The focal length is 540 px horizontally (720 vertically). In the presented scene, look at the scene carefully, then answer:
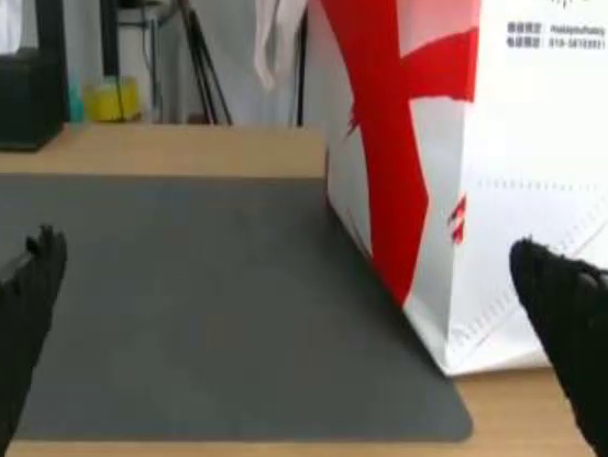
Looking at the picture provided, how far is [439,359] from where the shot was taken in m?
0.35

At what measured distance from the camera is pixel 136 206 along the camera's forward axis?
1.830ft

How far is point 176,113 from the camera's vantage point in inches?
107.24

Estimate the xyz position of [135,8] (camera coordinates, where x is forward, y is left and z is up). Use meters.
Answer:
(2.004, 0.648, 0.633)

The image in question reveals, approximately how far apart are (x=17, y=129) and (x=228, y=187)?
12.17 inches

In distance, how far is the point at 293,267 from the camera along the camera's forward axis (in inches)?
18.41

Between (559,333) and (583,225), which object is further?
(583,225)

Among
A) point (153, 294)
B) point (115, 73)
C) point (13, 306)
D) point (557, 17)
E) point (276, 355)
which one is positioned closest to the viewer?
point (13, 306)

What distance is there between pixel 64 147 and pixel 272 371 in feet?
1.68

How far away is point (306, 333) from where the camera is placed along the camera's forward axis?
38.6 centimetres

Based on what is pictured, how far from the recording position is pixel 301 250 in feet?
1.62

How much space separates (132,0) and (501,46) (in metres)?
2.00

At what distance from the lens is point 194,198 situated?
587 mm

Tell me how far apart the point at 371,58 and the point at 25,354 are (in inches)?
11.77

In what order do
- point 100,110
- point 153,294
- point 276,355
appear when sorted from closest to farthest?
point 276,355
point 153,294
point 100,110

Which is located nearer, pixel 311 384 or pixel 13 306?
pixel 13 306

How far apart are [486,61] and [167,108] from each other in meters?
2.28

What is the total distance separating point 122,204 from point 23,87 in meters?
0.24

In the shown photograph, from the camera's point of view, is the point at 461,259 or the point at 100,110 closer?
the point at 461,259

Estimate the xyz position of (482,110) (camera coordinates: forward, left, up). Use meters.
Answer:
(0.323, -0.101, 0.051)

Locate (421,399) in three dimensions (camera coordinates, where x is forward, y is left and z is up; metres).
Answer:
(0.337, -0.072, -0.079)

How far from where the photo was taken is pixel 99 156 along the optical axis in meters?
0.69

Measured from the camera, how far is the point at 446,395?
0.34m
